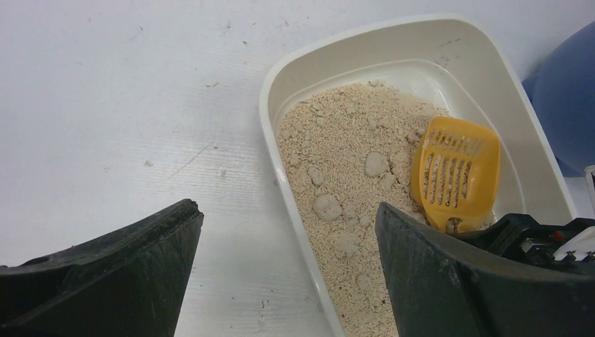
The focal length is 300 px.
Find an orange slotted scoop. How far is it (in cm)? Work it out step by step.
Pixel: (455, 173)
Edges: (449, 221), (462, 120)
Apparent size = √((462 - 449)² + (221 - 120)²) = 102 px
Real size ≈ 11.2 cm
Distance from the camera = focal length · real size / apparent size = 300 · 11.2 / 102 = 32.9 cm
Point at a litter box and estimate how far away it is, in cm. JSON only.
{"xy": [428, 54], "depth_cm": 36.5}
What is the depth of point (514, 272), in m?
0.065
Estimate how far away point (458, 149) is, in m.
0.343
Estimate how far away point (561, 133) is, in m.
0.363
